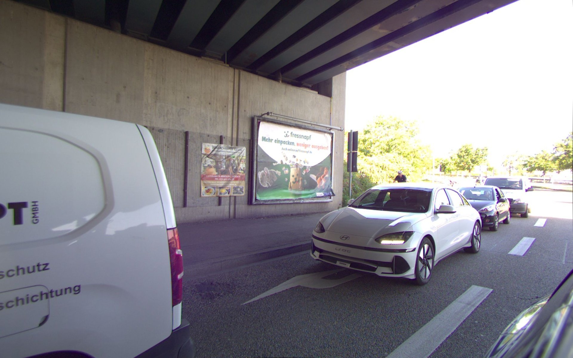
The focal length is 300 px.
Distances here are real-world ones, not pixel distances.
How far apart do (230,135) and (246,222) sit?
8.46ft

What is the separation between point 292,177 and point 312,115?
2.49m

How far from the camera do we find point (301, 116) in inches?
427

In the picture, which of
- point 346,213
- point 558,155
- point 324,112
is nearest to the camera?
point 346,213

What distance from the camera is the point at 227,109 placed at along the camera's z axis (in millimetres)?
8881

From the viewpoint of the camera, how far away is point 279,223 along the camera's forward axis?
8.58 metres

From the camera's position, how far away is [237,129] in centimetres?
916

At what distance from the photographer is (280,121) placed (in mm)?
10017

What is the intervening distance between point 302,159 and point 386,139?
5070cm

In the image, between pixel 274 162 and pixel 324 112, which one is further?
pixel 324 112

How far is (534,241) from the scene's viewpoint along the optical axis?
750cm

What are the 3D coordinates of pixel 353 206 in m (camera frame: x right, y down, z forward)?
(1.34, 0.56, 5.64)

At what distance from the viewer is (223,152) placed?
28.9 ft

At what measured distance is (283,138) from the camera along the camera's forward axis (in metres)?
10.2

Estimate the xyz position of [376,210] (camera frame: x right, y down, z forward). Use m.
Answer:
(1.61, 0.57, 5.10)

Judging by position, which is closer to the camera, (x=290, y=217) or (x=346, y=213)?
(x=346, y=213)

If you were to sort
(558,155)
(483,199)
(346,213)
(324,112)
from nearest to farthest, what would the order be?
(346,213)
(483,199)
(324,112)
(558,155)

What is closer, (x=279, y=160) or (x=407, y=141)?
(x=279, y=160)

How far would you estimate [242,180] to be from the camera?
30.4 feet

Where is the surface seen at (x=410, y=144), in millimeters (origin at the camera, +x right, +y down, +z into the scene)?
(25487, -5975, 58971)

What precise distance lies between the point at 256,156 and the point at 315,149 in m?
2.80

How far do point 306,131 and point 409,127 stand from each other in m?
57.9

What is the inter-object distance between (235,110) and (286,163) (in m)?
2.45
